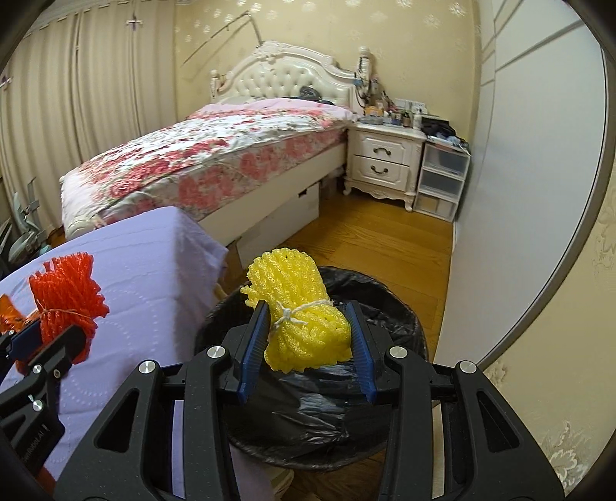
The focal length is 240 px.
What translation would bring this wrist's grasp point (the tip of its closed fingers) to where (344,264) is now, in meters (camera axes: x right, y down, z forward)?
(0.176, 0.043, 1.055)

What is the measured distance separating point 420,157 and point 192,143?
1339 mm

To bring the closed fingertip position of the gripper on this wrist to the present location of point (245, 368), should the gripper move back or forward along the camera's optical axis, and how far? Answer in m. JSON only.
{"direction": "back", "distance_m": 0.059}

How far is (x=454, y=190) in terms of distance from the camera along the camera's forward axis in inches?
54.35

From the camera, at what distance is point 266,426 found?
0.781ft

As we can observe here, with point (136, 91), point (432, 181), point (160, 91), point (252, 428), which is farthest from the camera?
point (160, 91)

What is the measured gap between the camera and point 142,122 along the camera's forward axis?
2.06 metres

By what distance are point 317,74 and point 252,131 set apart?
1.30 meters

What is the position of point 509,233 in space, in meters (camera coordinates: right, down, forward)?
(0.477, -0.036, 0.413)

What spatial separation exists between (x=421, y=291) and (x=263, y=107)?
170.7cm

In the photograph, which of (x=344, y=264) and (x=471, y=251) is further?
(x=344, y=264)

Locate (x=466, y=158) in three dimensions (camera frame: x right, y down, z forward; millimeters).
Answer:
(1023, -581, 1212)

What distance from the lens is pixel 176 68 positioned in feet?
6.78

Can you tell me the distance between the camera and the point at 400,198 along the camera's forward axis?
5.178 feet

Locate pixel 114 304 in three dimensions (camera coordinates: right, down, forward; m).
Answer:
(-0.218, 0.063, 0.194)

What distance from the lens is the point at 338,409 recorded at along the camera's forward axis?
267 mm

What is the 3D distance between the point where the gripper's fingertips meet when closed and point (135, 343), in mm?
171

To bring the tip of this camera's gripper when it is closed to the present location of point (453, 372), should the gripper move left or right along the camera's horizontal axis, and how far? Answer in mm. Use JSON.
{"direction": "right", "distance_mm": 49}

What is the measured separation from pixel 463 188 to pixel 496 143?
81.7 cm

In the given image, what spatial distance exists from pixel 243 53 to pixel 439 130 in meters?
2.17

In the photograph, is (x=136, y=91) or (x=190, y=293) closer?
(x=190, y=293)

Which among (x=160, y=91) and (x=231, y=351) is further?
(x=160, y=91)

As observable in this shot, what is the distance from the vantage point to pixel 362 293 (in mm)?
328

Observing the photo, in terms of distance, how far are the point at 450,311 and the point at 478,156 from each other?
2.847ft

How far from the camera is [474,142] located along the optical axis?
120.1 centimetres

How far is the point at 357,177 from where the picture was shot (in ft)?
5.42

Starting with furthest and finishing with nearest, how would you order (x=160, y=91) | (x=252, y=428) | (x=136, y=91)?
(x=160, y=91) > (x=136, y=91) > (x=252, y=428)
